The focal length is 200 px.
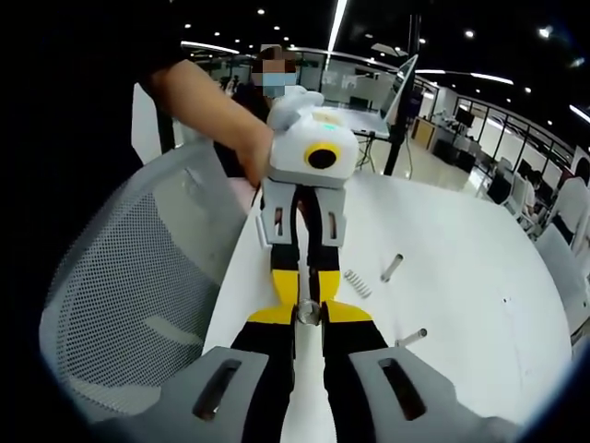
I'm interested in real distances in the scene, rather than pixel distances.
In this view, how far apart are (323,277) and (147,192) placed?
0.227m

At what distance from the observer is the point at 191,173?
25.8 cm

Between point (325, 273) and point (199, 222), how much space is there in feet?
0.680

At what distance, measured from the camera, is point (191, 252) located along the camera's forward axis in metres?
0.241

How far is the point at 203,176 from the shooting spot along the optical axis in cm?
28.3

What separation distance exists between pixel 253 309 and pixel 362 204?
13.45 inches

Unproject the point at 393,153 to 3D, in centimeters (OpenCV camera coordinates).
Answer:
(34.3, -24.6, 65.5)

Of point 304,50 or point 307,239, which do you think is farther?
point 304,50

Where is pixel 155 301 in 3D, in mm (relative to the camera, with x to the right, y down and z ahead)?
(-173, 97, 167)

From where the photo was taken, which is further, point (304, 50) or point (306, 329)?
point (304, 50)

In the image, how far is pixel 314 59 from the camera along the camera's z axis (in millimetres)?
4196

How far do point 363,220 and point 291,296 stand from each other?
301mm

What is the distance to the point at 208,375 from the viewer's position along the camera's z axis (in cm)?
4.2

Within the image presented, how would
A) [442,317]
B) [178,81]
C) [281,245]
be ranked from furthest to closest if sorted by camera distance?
[442,317]
[178,81]
[281,245]

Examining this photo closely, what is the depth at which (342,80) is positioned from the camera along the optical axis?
4.448 m

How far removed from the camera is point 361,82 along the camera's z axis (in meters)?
4.344

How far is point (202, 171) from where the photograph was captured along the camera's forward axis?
0.281 metres

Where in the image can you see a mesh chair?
[121,304]
